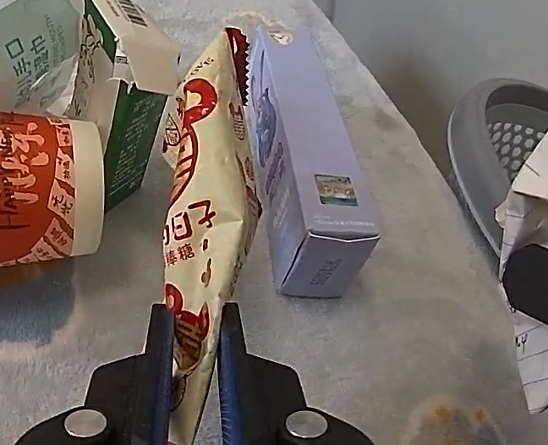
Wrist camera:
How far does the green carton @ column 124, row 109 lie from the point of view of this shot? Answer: Approximately 18.0 cm.
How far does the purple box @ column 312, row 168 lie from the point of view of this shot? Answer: Approximately 21.2 cm.
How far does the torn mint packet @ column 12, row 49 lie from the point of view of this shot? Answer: Approximately 16.3 cm.
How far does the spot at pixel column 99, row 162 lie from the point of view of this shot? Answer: Approximately 17.5 cm.
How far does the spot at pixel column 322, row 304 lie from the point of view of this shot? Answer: Approximately 22.5 cm.
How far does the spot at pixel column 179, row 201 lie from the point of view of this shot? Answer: Approximately 12.8 cm.
